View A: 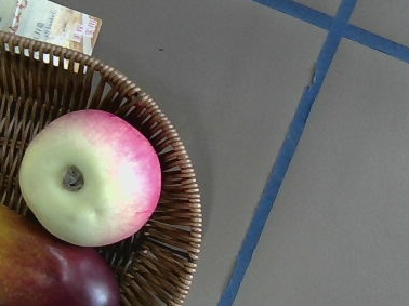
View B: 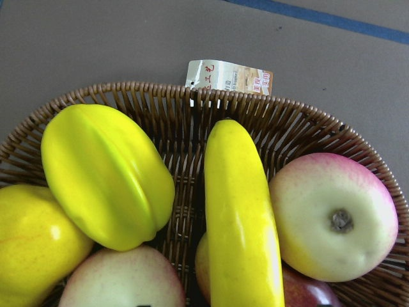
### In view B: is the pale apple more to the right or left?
right

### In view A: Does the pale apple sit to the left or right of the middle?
left

